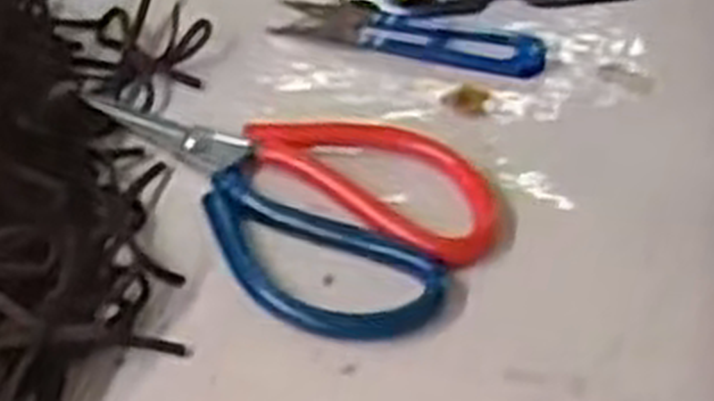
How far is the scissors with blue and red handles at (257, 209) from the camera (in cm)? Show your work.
Opposite edges: (92, 100), (503, 235)
Real size ≈ 16.7 cm
Apparent size = √((503 − 92)² + (235 − 100)²) = 433 px
Focal length ≈ 1240 px
Distance from the camera = focal length × real size / apparent size = 1240 × 16.7 / 433 = 47.8 cm
